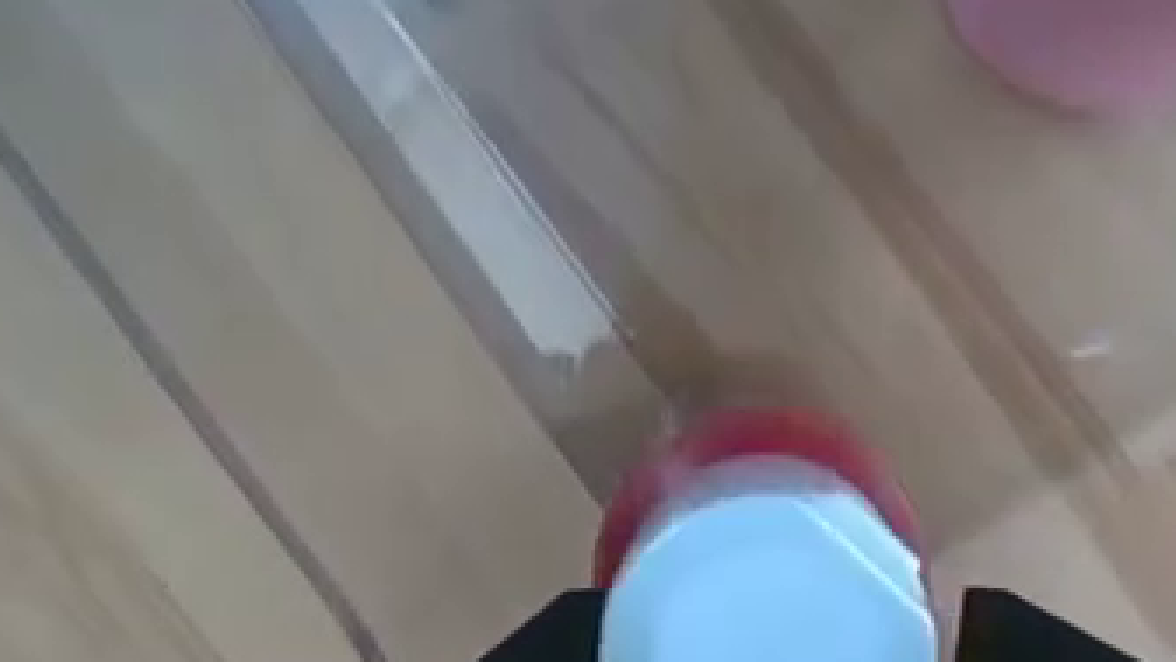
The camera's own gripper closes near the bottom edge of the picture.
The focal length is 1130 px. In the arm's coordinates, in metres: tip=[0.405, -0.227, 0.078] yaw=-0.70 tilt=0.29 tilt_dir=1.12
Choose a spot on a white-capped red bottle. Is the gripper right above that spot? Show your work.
White-capped red bottle: pixel (764, 628)
Where the gripper would land: (795, 632)
Offset right in the picture ≈ -0.002 m
Offset up in the picture ≈ 0.006 m
Picture right, in the arm's axes = (cos(yaw), sin(yaw)) = (cos(-0.70), sin(-0.70)) = (0.765, -0.644)
Picture up, in the arm's axes = (-sin(yaw), cos(yaw)) = (0.644, 0.765)
Move = offset right * picture right + offset up * picture up = -0.002 * (0.765, -0.644) + 0.006 * (0.644, 0.765) = (0.002, 0.006) m
New position = tip + move = (0.405, -0.227) + (0.002, 0.006) = (0.407, -0.221) m
Distance to move = sqrt(0.002^2 + 0.006^2) = 0.006 m
Lined up (within 0.02 m)? 0.006 < 0.02, so yes
